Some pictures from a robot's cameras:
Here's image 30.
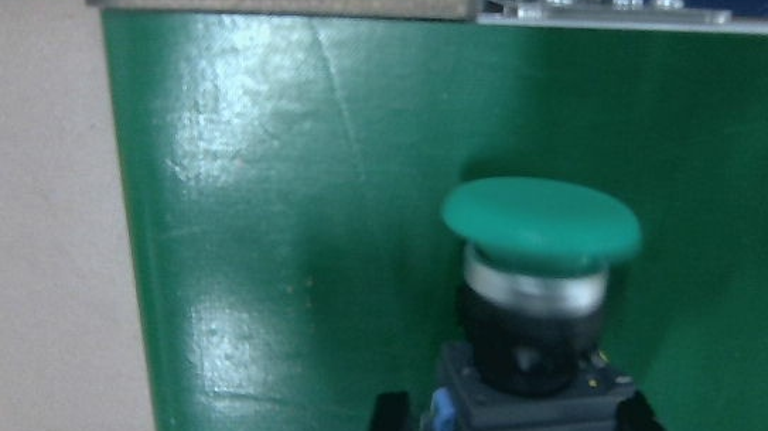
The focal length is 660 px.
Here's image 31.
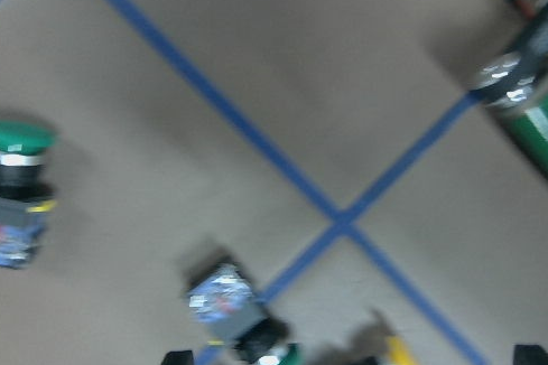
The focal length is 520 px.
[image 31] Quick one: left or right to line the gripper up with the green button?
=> left
